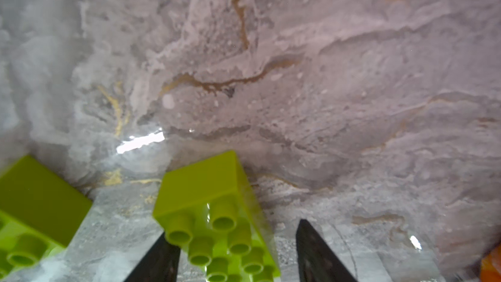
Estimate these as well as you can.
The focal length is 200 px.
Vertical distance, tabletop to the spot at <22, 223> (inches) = 0.7
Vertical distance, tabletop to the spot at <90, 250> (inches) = 0.0
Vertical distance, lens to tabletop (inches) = 2.5
